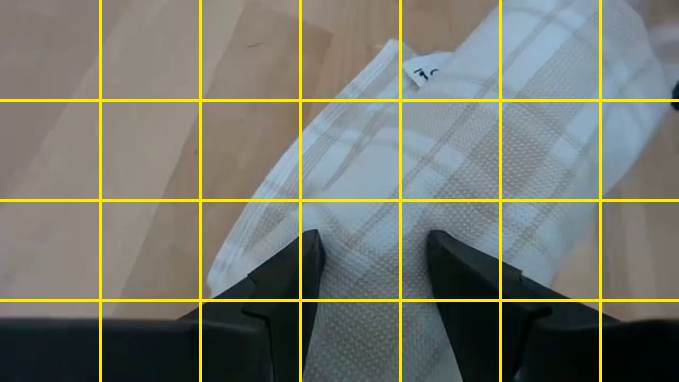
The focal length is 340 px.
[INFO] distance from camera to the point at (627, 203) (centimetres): 21
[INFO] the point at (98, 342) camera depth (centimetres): 3
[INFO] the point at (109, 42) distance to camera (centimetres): 14
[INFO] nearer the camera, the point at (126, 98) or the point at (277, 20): point at (126, 98)
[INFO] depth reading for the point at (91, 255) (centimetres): 12
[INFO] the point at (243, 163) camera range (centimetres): 14
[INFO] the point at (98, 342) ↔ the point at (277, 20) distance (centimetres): 17
